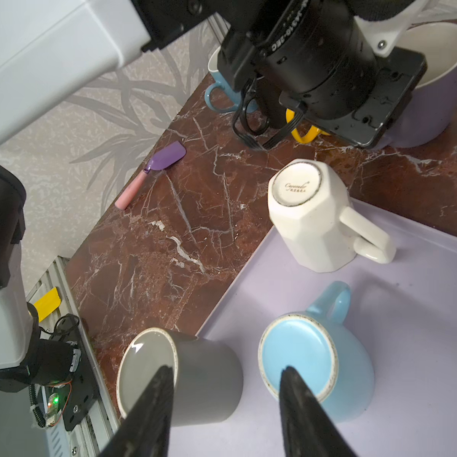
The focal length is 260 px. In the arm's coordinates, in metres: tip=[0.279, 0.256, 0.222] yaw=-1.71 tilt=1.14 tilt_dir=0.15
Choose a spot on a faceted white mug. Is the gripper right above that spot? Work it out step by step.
Faceted white mug: pixel (313, 226)
Spot straight below the gripper: (335, 398)
Gap right in the picture ≈ 0.027 m (measured parallel to the ground, though from here the point appears left of the landing spot)
Gap up in the picture ≈ 0.121 m
Picture right, in the arm's axes = (cos(yaw), sin(yaw)) = (cos(-1.71), sin(-1.71)) = (-0.139, -0.990)
Picture up, in the arm's axes = (-sin(yaw), cos(yaw)) = (0.990, -0.139)
Move = gap right × picture right + gap up × picture up = 0.027 × (-0.139, -0.990) + 0.121 × (0.990, -0.139) = (0.116, -0.044) m
New position = tip + move = (0.279, 0.256) + (0.116, -0.044) = (0.395, 0.212) m
Distance to move = √(0.116² + (-0.044)²) = 0.124 m
Lined up (within 0.02 m)? 0.124 ≥ 0.02, so no
